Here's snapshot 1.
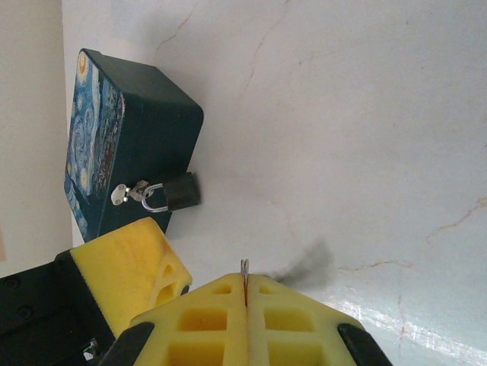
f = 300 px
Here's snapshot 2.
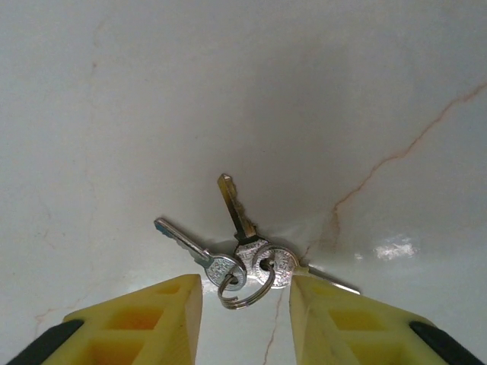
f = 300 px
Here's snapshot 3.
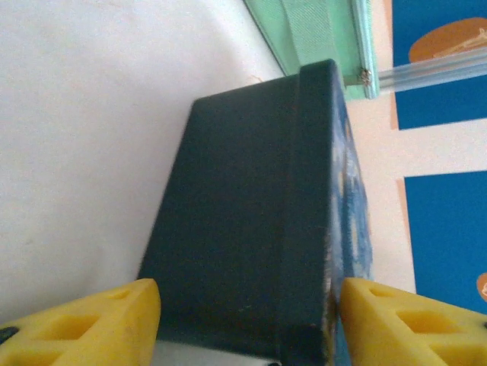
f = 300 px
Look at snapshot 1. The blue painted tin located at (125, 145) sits 24 centimeters from the camera.
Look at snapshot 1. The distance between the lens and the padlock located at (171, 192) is 27 centimeters.
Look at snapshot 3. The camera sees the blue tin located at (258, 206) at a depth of 11 centimeters.
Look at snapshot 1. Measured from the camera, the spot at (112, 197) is 26 centimeters away.
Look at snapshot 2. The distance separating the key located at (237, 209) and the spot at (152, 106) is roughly 4 centimeters.
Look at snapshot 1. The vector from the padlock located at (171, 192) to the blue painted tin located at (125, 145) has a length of 6 centimeters.
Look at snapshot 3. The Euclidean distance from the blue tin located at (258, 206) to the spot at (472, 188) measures 67 centimeters.
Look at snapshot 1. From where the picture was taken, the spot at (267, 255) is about 22 centimeters away.
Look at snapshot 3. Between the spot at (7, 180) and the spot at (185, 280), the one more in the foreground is the spot at (7, 180).
